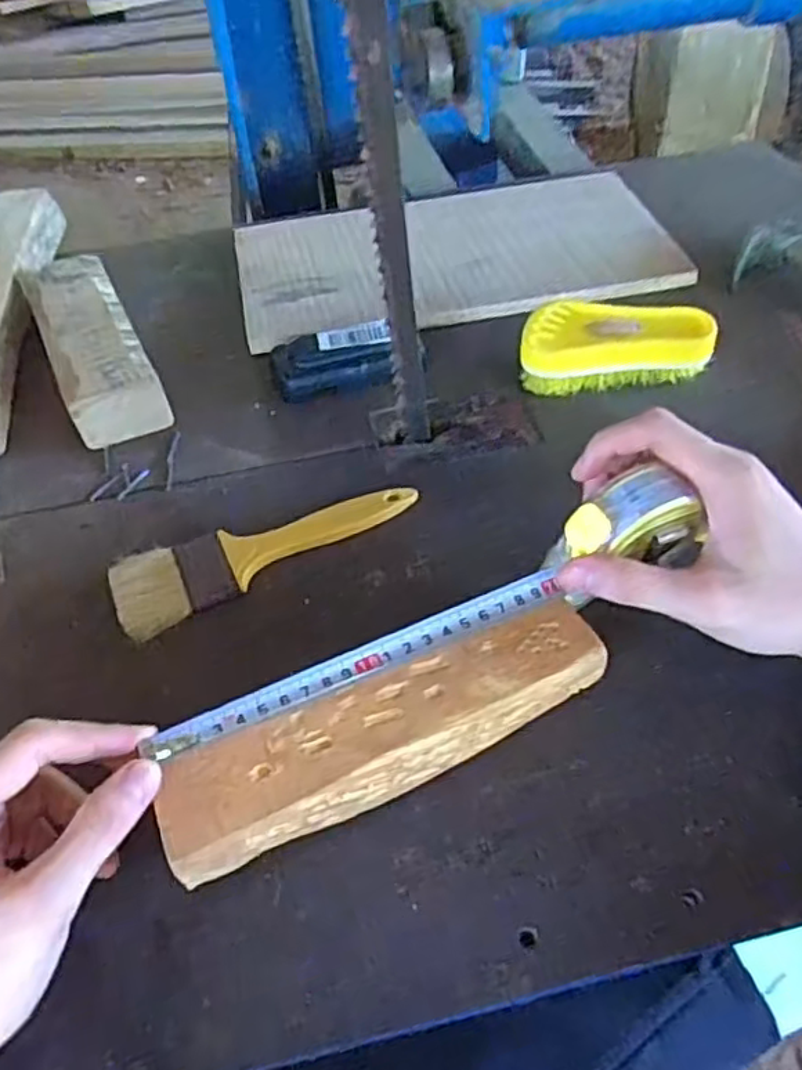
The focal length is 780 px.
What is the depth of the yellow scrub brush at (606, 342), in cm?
53.0
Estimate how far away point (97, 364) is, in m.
0.542
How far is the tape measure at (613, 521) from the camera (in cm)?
35.0
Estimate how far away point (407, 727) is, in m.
0.328
